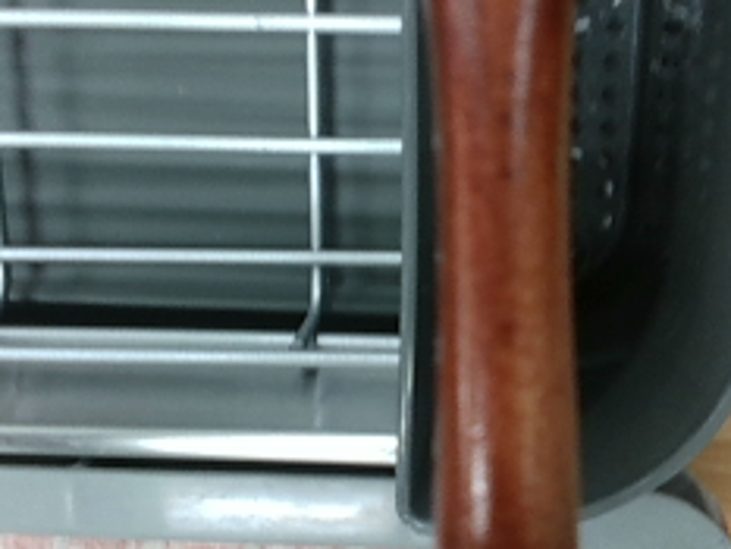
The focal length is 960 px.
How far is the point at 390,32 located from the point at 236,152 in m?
0.05

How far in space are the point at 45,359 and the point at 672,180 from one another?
14.9 centimetres

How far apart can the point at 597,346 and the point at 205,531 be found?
0.297 feet

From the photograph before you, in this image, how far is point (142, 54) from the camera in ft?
0.86

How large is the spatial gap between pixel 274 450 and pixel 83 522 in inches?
1.70

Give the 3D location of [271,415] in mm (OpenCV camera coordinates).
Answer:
(-19, 29, 200)

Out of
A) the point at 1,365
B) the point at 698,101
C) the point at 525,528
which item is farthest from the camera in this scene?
the point at 1,365

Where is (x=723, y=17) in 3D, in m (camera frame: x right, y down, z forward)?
(0.062, -0.044, 0.163)

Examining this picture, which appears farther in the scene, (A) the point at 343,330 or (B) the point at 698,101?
(A) the point at 343,330

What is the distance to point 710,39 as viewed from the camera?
173mm

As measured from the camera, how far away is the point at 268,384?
218mm

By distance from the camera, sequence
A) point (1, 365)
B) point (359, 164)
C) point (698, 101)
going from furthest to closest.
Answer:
point (359, 164) > point (1, 365) > point (698, 101)

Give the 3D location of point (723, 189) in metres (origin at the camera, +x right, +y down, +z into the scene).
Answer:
(0.060, -0.014, 0.159)

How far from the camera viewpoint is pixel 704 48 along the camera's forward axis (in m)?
0.18

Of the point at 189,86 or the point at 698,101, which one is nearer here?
the point at 698,101

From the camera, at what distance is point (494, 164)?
79 mm

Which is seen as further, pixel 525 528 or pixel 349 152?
pixel 349 152

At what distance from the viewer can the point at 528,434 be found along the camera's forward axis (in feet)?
0.26

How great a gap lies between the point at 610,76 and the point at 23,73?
15.6 cm

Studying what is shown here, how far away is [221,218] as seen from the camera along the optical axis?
270 millimetres

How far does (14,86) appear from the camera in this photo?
268 millimetres

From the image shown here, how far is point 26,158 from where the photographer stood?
0.27 metres

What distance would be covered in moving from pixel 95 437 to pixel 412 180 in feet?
0.30
